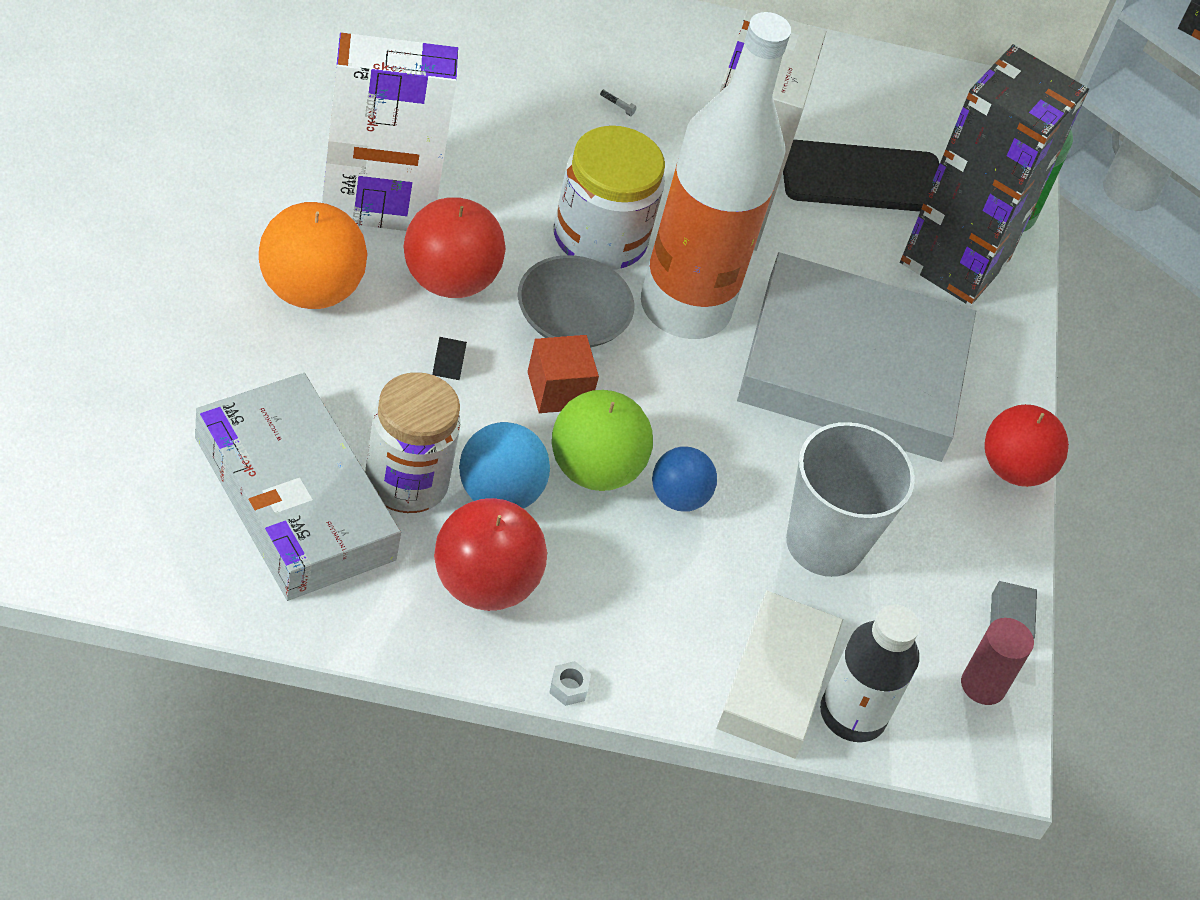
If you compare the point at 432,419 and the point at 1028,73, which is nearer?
the point at 432,419

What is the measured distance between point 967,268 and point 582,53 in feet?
1.303

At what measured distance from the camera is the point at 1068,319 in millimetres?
3108

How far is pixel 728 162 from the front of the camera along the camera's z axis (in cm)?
168.0

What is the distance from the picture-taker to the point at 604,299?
183.1 cm

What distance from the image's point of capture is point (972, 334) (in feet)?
6.189

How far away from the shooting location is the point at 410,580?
1647 mm

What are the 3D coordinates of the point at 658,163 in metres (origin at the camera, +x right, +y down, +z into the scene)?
(0.046, -0.227, 1.809)

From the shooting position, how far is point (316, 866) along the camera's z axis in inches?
95.84

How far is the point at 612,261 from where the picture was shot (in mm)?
1846

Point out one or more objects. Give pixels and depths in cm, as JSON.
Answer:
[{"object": "bottle", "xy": [719, 194], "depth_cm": 170.1}]

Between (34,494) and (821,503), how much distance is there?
0.563m

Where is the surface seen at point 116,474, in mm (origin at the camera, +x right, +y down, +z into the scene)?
(-351, 18, 1660)

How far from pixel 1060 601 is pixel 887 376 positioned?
1.101m

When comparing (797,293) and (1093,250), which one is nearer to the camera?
(797,293)

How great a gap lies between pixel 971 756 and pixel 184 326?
2.208 feet

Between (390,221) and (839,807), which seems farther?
(839,807)

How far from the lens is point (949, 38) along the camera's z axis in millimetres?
2075
